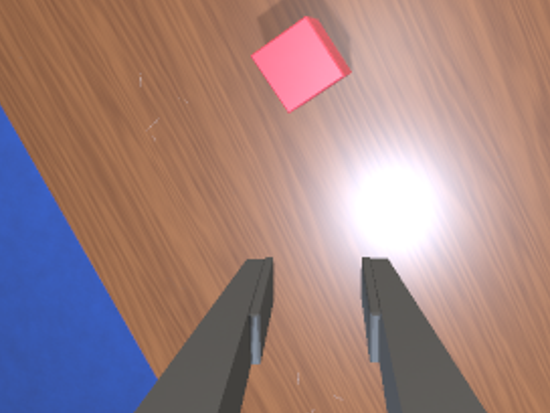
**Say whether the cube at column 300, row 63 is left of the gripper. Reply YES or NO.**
YES

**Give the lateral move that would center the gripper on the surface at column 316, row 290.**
Close to 0.7 cm left.

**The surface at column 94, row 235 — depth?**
Roughly 42.3 cm.

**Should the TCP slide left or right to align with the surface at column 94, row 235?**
It's left for the surface at column 94, row 235.

